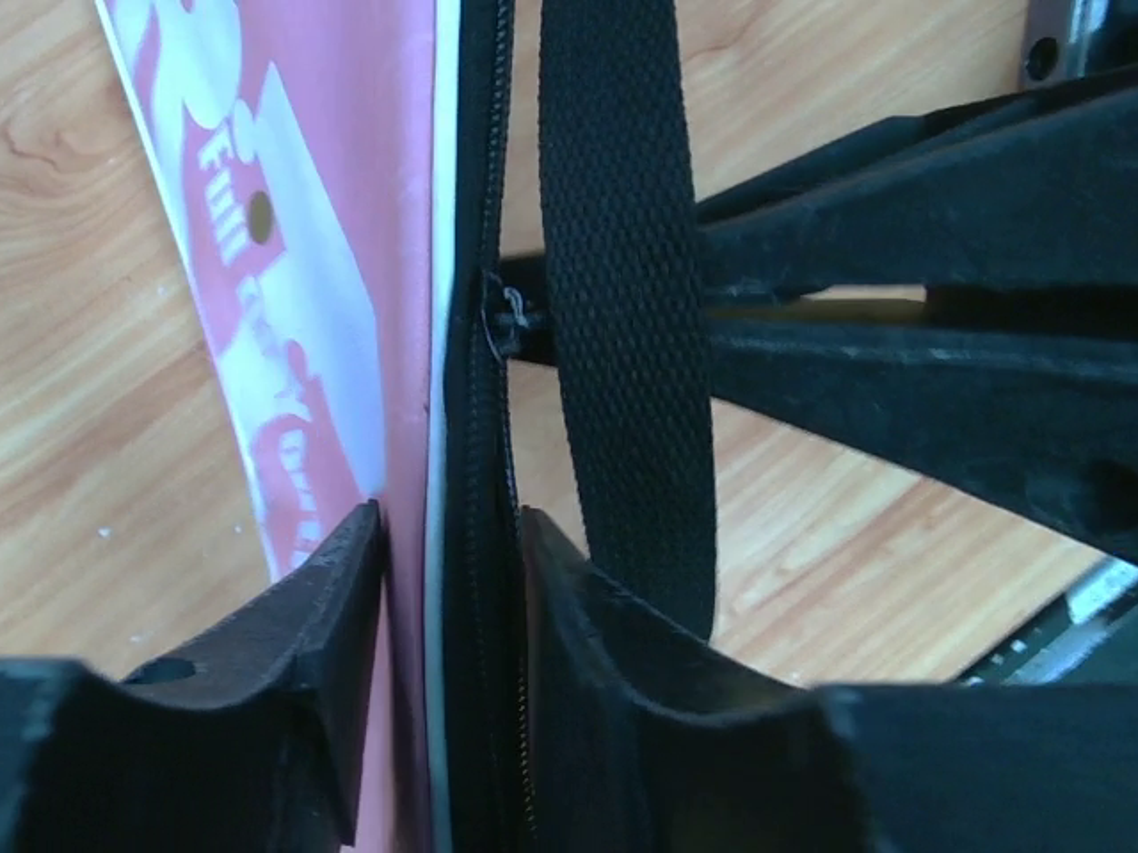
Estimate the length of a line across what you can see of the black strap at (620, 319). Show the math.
Real size ≈ 1.8 cm
Endpoints: (556, 324), (699, 313)
Apparent size = √((699 − 556)² + (324 − 313)²) = 143 px
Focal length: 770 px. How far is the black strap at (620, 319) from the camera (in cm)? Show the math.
Depth = focal length × real size / apparent size = 770 × 1.8 / 143 = 9.7 cm
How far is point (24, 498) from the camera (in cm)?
27.3
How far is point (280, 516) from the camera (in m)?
0.267
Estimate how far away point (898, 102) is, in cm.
29.3
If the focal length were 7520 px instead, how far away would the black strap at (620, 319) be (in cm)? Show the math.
Depth = focal length × real size / apparent size = 7520 × 1.8 / 143 = 94.7 cm
